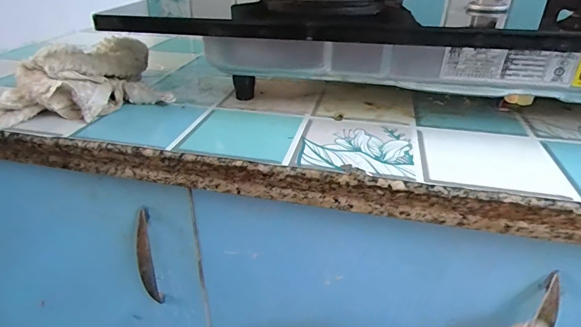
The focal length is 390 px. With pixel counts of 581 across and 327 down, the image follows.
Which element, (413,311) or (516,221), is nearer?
(516,221)

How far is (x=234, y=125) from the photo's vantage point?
379 millimetres

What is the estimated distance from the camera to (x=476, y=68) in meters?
0.336

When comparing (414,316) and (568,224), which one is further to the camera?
(414,316)

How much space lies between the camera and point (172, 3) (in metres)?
0.798

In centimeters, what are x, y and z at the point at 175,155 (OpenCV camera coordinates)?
(-9.5, -0.6, 31.3)

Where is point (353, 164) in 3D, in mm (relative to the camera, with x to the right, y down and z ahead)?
(48, 1, 300)

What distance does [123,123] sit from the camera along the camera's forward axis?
387 mm

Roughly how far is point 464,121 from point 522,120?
53mm

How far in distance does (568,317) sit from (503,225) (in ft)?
0.486

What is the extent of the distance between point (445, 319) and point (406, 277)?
0.068m

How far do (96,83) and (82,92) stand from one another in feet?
0.100

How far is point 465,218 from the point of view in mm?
291

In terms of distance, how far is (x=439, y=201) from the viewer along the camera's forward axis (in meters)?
0.282

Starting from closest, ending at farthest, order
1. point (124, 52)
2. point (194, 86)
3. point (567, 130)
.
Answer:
point (567, 130), point (124, 52), point (194, 86)

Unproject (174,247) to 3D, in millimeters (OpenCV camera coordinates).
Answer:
(-130, 94, 425)

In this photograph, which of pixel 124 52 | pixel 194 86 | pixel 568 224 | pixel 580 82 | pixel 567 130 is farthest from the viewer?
pixel 194 86

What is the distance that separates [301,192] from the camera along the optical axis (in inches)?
12.17

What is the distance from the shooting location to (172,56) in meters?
0.591

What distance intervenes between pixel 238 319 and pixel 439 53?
35.8 cm

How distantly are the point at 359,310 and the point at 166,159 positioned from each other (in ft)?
0.833

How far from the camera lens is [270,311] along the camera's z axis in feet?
1.440
